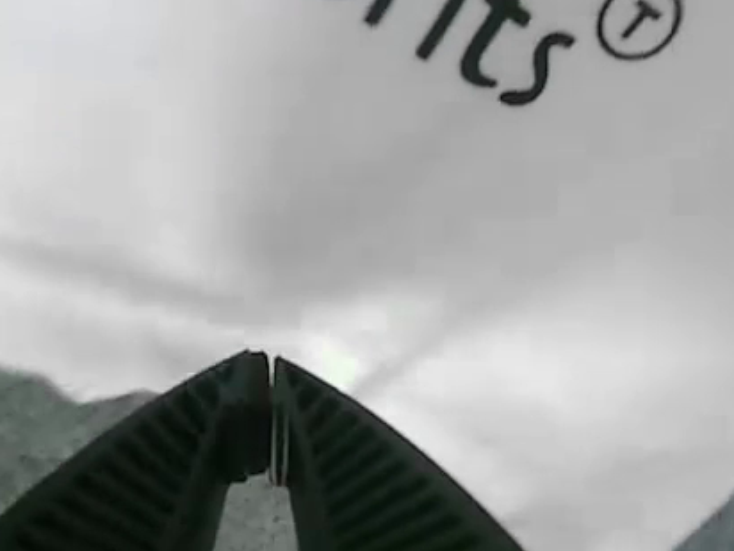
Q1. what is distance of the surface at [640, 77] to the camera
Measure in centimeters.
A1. 13.2

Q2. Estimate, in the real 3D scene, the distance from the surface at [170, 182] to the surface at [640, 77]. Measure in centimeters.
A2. 8.0

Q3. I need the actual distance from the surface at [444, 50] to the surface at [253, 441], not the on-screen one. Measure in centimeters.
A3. 6.8

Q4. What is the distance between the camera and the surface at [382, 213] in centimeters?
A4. 14.1

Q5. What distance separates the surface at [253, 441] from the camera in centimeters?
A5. 12.1

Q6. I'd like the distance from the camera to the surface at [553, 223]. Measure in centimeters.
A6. 14.4

